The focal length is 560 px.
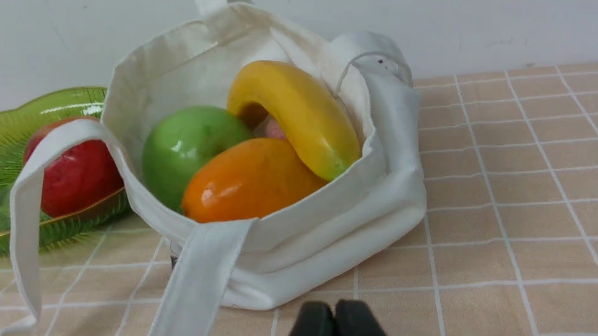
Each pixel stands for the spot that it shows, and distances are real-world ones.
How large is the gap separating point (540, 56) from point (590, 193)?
22.2cm

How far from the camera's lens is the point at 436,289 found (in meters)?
0.34

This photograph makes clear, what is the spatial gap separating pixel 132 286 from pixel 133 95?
0.14 metres

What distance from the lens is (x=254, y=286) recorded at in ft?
1.03

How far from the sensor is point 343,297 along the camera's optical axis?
1.115 feet

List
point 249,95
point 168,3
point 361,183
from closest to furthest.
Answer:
point 361,183 < point 249,95 < point 168,3

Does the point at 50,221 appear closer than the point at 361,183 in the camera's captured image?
No

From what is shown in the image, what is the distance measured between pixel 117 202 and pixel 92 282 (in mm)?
63

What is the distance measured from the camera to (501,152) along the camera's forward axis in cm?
45.1

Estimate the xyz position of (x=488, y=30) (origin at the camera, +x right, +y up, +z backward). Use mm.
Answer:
(185, 135, -555)

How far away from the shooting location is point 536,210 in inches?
15.16

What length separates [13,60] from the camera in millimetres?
613

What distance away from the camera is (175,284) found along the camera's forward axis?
240mm

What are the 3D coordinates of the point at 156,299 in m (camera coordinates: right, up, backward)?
(-0.092, -0.086, -0.365)

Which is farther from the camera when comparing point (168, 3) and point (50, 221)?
point (168, 3)

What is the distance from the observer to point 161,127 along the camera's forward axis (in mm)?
393

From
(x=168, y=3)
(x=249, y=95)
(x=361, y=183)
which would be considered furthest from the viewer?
(x=168, y=3)

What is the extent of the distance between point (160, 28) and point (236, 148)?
0.917 ft

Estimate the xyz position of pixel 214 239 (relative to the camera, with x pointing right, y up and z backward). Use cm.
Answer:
(-3.8, -3.2, -25.4)

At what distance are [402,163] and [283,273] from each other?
3.71 inches

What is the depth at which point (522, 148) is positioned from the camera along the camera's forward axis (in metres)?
0.45

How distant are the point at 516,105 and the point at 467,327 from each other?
272 millimetres
